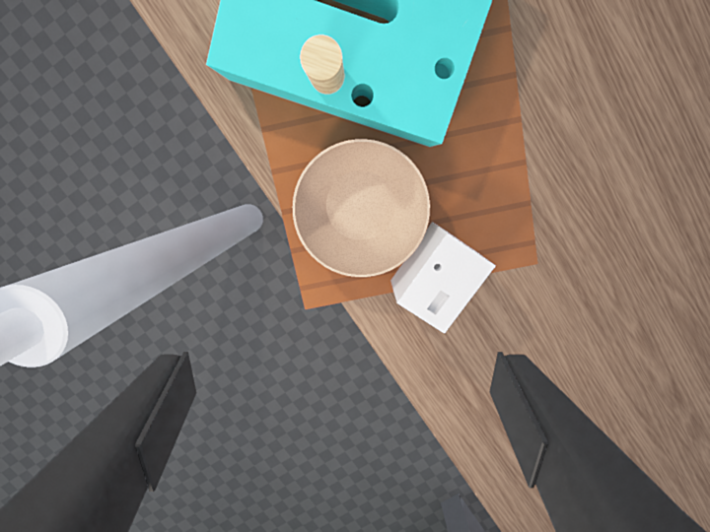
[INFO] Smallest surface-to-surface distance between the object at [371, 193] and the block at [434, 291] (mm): 8
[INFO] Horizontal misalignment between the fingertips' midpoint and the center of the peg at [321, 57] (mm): 135
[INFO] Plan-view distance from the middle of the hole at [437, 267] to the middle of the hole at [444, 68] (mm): 160
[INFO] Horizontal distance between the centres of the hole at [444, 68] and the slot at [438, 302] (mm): 192
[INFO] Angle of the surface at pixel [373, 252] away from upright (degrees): 39
